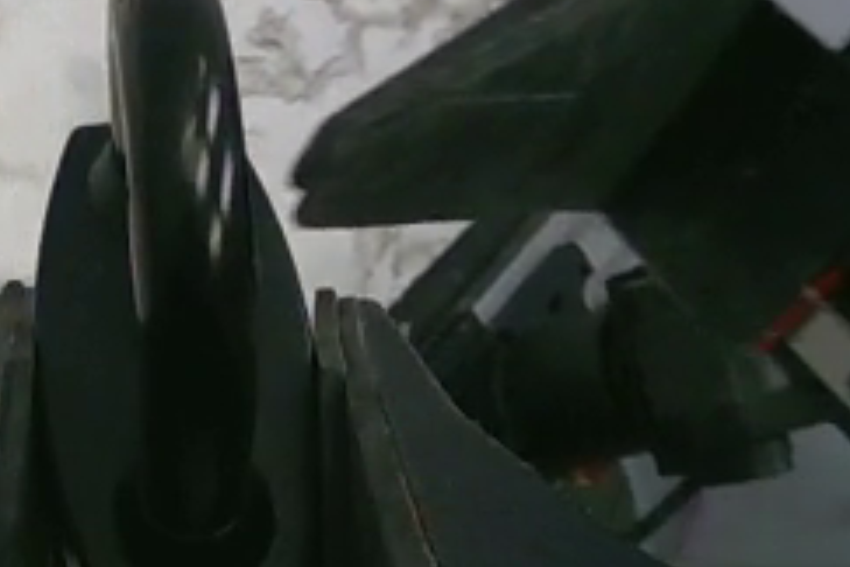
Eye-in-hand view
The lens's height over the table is 0.367 meters.
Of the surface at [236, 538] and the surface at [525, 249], the surface at [525, 249] is lower.
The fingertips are 0.257 meters off the table.
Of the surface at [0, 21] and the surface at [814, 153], the surface at [0, 21] is lower.
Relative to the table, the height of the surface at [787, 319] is 0.267 meters.
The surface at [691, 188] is 0.257 meters above the table.
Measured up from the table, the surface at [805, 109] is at 0.280 meters.
